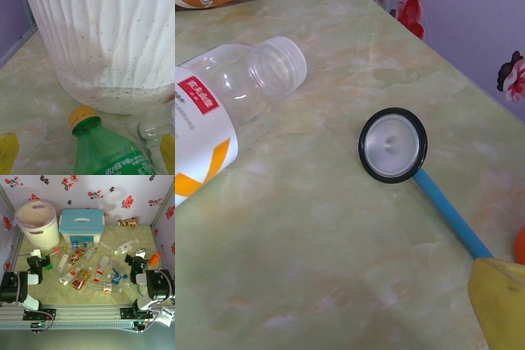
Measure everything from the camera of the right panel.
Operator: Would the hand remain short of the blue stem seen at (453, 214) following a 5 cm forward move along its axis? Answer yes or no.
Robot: yes
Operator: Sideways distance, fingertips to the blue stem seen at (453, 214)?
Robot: right 8.0 cm
